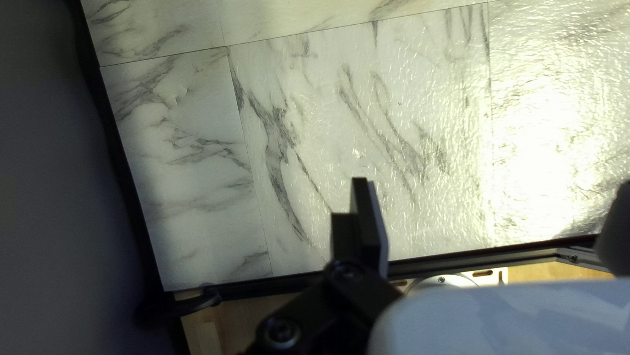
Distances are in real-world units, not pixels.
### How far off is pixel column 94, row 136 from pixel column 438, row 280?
48.5cm

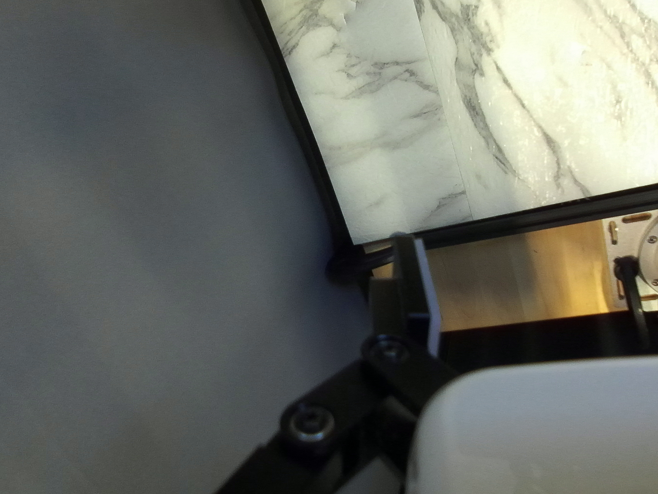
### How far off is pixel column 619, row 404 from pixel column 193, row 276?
38.3cm

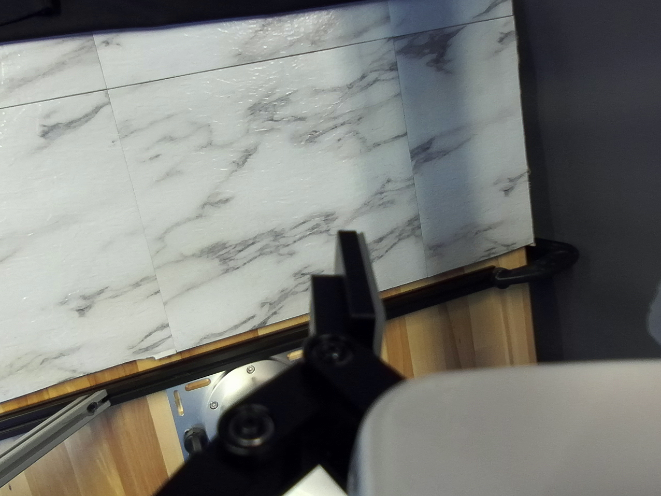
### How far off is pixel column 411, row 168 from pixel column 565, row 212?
21.6cm

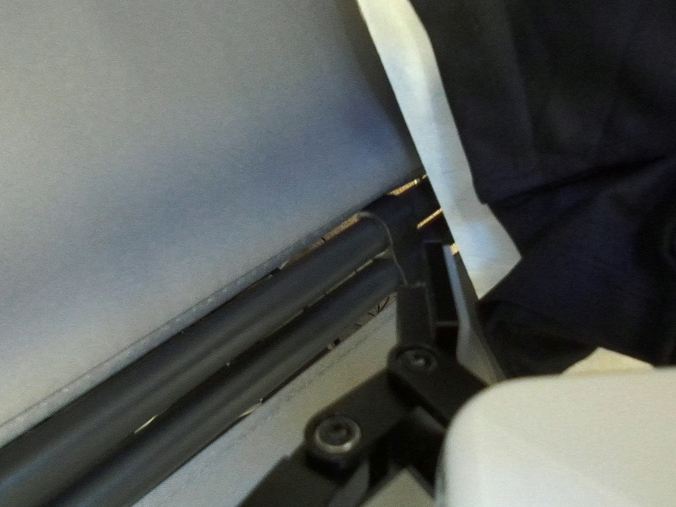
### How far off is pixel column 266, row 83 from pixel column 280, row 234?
6.6cm

